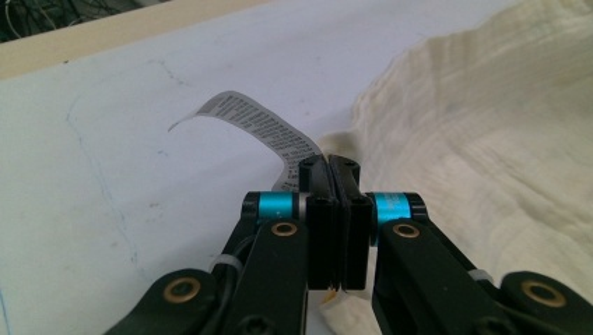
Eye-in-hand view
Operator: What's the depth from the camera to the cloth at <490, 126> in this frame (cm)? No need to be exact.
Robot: 21 cm
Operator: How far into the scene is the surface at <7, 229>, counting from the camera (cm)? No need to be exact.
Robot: 15 cm
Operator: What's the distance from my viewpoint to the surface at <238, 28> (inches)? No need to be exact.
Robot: 10 in
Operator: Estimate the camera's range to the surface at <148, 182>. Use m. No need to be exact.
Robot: 0.17 m
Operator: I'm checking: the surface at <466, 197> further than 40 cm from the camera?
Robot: No
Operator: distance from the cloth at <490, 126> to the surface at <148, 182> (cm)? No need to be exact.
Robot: 23 cm
